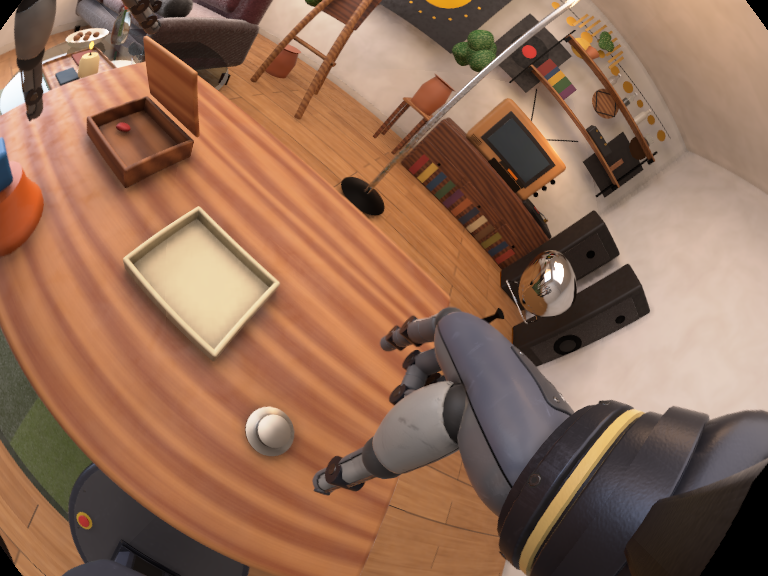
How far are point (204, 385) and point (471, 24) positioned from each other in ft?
11.778

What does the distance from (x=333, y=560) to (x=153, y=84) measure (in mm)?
737

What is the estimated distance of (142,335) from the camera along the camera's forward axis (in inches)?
8.45

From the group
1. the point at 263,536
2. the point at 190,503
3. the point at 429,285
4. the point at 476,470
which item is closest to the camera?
the point at 476,470

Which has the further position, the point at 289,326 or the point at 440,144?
the point at 440,144

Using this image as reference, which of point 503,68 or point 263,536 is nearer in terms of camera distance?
point 263,536

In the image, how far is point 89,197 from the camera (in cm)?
20.8

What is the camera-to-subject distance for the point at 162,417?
0.194 meters

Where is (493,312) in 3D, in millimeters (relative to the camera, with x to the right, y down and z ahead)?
(1039, 232, 2500)

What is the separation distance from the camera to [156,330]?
8.98 inches

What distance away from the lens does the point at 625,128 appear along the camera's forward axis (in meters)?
2.104

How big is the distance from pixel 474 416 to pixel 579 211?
4.087 m

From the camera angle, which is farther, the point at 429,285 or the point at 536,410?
the point at 429,285

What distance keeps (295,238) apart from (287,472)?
0.328m

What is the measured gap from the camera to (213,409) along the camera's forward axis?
0.234m

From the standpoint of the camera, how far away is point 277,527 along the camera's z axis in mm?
203

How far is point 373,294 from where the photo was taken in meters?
0.464

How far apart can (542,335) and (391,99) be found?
3.248 meters

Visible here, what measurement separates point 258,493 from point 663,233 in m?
3.492

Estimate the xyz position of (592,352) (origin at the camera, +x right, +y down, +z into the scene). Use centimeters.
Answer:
(183.2, 56.7, 192.7)

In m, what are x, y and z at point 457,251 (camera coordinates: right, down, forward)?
(0.708, -0.351, 2.605)

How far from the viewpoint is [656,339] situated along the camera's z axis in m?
1.408

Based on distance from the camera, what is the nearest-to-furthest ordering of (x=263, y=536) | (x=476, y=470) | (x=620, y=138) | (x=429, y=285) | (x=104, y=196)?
(x=476, y=470) → (x=263, y=536) → (x=104, y=196) → (x=429, y=285) → (x=620, y=138)
